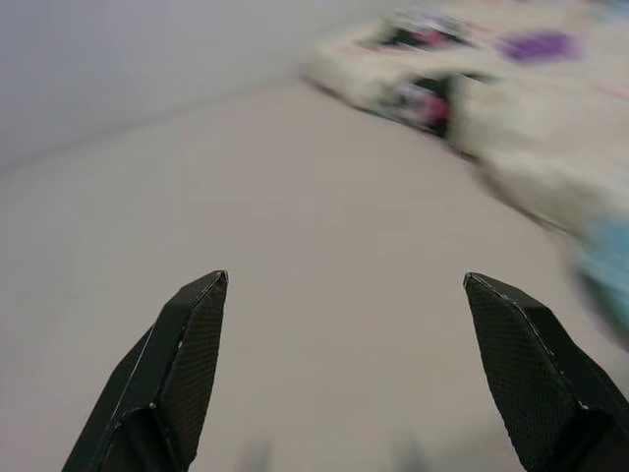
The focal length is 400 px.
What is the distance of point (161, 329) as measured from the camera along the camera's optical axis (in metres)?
0.08

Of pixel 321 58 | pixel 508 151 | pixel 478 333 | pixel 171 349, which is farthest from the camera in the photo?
pixel 321 58

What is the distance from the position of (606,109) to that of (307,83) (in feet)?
1.81

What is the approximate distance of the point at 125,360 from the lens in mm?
74

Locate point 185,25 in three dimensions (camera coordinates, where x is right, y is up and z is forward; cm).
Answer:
(-26.0, 41.2, 79.7)

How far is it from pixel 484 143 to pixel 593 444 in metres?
0.41

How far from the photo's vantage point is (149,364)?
72mm

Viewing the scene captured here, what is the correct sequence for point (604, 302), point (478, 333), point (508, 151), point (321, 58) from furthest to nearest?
point (321, 58)
point (508, 151)
point (604, 302)
point (478, 333)

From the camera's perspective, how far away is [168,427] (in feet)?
0.23

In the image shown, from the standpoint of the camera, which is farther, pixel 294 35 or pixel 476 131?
pixel 294 35

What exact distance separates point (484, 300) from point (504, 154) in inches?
13.58

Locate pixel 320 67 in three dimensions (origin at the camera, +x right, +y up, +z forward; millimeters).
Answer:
(9, 323, 786)

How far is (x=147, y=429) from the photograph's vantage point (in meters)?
0.07

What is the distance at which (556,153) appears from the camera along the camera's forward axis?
385 mm

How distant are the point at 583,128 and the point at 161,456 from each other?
1.533 ft

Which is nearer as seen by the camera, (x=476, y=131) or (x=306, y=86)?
(x=476, y=131)

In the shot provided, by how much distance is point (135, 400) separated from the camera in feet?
0.21

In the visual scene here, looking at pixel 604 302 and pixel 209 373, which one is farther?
pixel 604 302

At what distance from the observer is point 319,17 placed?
87.9 cm

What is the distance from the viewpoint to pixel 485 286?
4.02 inches

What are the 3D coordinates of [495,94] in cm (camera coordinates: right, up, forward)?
(21.6, 16.6, 48.3)

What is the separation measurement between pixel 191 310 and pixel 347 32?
0.91 metres

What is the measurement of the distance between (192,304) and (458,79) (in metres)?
0.54
